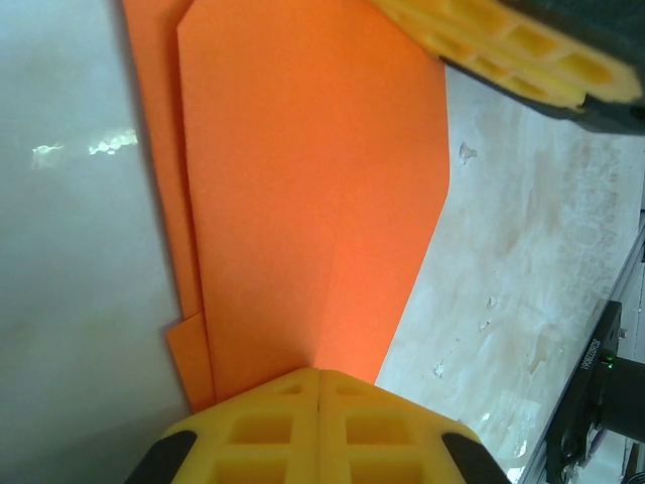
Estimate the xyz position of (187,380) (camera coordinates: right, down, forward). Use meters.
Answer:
(-0.024, 0.025, 0.073)

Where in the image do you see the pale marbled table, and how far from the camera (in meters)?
[60, 252], 0.056 meters

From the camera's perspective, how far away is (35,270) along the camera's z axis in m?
0.054

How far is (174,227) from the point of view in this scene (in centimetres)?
6.7

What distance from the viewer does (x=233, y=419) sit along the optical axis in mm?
68

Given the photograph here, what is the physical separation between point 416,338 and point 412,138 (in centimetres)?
6.4

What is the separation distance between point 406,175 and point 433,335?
0.060 m

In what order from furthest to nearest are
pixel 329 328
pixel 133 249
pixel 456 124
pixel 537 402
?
1. pixel 537 402
2. pixel 456 124
3. pixel 329 328
4. pixel 133 249

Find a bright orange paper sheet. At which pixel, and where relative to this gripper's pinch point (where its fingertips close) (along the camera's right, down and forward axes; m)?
(312, 202), offset (-0.001, -0.044, -0.006)

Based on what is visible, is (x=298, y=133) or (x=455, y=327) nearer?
(x=298, y=133)

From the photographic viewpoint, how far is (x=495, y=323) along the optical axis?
179mm

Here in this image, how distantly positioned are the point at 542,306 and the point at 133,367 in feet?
0.759

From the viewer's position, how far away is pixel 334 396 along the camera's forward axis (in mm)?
76

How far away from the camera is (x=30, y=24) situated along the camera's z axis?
50mm

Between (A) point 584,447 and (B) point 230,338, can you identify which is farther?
(A) point 584,447

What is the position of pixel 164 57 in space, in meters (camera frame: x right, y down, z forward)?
(-0.024, -0.029, 0.061)

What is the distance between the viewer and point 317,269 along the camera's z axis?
9.2 centimetres

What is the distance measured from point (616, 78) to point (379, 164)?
5.0 centimetres

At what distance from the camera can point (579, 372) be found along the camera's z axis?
1.044 ft
